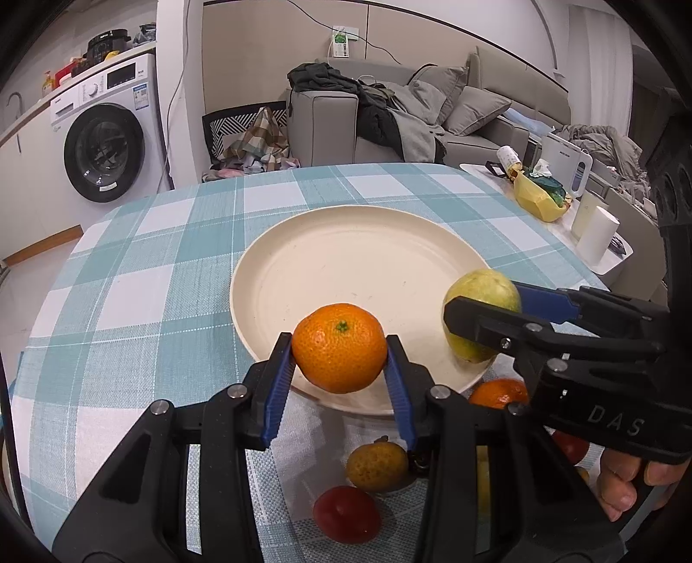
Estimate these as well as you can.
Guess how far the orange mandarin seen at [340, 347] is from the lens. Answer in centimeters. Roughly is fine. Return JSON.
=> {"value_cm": 10}
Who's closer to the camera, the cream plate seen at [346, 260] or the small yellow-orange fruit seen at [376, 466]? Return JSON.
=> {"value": "small yellow-orange fruit"}
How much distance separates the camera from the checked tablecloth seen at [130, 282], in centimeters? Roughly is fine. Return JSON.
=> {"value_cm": 20}
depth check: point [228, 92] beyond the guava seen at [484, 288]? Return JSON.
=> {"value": true}
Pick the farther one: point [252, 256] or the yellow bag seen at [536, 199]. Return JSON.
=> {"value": "yellow bag seen at [536, 199]"}
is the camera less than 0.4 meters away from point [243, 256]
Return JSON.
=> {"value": true}
